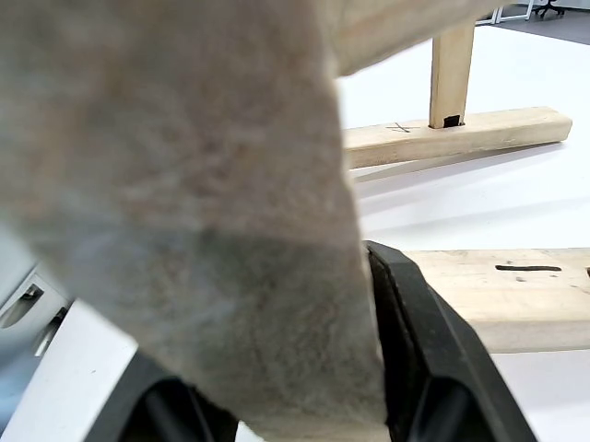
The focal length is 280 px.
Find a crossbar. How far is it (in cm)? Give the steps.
Location: (453, 63)
Endpoints: (432, 73), (469, 75)
Span in pixels = sqrt((469 - 432)**2 + (75 - 73)**2) = 37 px
Physical span ~ 2.9 cm
Distance = focal length * physical span / span in pixels = 280 * 2.9 / 37 = 21.9 cm
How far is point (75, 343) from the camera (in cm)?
15.2
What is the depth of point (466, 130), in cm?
22.4
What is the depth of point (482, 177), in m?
0.212
